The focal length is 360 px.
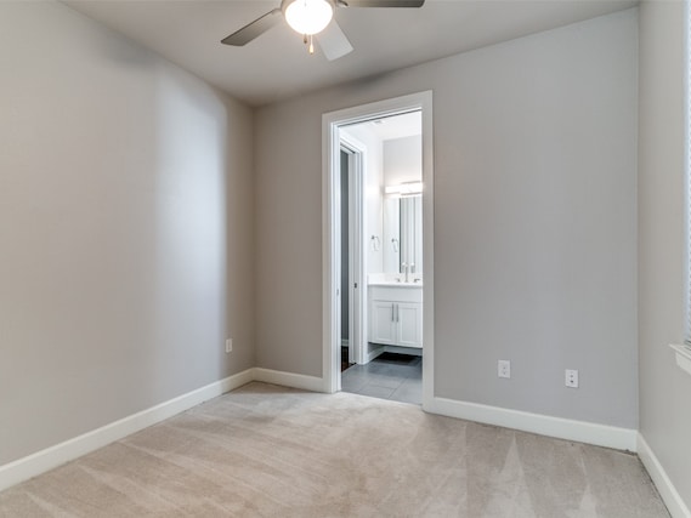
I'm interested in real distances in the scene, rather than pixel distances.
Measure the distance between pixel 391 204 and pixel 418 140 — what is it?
0.85 m

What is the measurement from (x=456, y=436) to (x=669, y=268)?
1482 millimetres

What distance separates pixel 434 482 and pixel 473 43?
269 centimetres

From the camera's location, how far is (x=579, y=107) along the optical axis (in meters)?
2.26

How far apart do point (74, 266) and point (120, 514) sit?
4.35ft

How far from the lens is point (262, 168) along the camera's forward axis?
343 centimetres

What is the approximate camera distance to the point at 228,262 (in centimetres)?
320

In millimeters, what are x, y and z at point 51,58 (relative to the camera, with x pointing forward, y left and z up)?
(1980, 1624, 1107)

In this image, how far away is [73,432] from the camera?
206cm

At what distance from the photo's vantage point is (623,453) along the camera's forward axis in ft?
6.90

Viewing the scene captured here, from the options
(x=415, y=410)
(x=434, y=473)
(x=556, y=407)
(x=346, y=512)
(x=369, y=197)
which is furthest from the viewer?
(x=369, y=197)

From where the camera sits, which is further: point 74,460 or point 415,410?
point 415,410

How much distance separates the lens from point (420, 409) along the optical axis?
274cm

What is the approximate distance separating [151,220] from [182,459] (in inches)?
61.1

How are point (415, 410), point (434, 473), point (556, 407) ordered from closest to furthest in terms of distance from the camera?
point (434, 473) < point (556, 407) < point (415, 410)

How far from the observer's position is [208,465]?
1.99m

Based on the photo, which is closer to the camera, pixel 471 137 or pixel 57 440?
pixel 57 440

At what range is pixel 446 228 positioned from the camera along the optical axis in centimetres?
263

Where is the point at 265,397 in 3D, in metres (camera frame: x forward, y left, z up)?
(3.01, 0.67, -1.15)

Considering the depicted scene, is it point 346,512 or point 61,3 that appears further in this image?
point 61,3

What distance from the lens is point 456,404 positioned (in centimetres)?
260

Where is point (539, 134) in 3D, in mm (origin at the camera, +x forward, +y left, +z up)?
(2363, -1252, 808)

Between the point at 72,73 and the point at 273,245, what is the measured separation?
1852 mm
